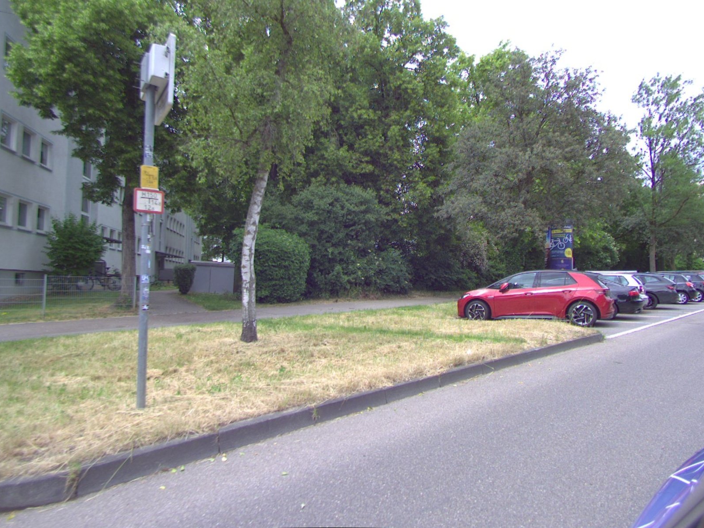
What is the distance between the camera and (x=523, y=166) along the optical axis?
17.2 m

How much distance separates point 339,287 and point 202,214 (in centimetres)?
845

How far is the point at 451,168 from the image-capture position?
811 inches

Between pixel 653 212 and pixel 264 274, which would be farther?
pixel 653 212

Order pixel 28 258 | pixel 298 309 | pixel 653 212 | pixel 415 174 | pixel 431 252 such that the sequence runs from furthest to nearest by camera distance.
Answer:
pixel 653 212 > pixel 431 252 > pixel 415 174 > pixel 28 258 > pixel 298 309

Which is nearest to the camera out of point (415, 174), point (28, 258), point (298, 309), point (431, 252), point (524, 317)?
point (524, 317)

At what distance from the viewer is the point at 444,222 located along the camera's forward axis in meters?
22.3

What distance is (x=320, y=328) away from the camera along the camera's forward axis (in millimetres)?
9824

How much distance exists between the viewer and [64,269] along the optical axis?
16.6 metres

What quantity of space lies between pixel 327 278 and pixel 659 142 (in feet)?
103

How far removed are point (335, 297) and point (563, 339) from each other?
12.0 m

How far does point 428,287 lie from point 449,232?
132 inches

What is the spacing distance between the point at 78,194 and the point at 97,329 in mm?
12183

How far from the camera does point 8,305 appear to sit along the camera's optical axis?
13.9m

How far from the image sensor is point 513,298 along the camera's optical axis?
12.8 meters

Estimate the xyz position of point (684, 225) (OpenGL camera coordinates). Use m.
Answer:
(27.10, 3.08, -36.74)

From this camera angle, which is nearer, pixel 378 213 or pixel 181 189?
pixel 181 189

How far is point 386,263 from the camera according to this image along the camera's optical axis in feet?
69.6

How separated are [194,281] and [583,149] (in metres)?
18.3

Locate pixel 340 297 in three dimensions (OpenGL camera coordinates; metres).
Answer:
(-0.53, -1.42, -19.37)

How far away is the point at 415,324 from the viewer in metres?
10.4

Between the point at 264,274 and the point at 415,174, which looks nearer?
the point at 264,274

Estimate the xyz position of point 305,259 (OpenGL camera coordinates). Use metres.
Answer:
(-1.92, 0.16, -17.88)
